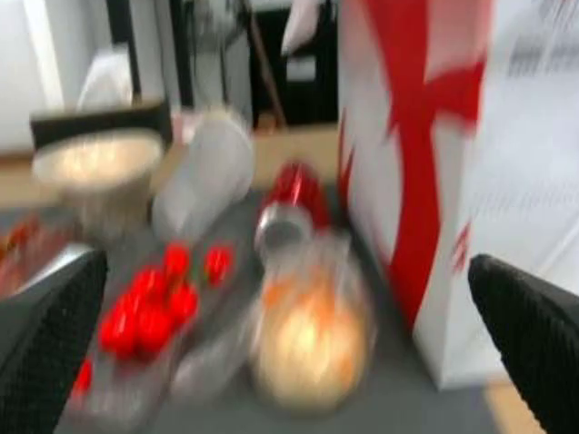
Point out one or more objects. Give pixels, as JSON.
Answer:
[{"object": "crushed red can", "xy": [287, 207]}]

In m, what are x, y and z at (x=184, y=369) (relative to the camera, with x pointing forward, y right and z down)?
(0.319, -0.078, 0.085)

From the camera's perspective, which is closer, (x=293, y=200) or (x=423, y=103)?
(x=423, y=103)

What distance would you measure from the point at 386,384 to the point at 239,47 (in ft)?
8.052

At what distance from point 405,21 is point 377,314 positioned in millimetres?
172

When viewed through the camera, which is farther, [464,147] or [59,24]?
[59,24]

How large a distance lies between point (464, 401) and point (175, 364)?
0.200 meters

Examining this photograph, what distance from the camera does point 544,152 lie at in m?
0.264

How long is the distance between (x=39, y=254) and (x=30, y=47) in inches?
18.66

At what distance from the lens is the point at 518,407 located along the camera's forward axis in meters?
0.285

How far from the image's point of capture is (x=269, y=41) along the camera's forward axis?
8.987ft

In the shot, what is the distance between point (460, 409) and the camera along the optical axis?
285 mm

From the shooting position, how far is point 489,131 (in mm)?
252

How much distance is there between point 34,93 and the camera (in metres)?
0.795

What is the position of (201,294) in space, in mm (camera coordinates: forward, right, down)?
(389, -80, 53)

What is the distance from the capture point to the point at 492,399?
0.291 meters

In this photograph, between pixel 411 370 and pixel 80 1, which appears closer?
pixel 411 370

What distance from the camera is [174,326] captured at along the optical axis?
13.35 inches
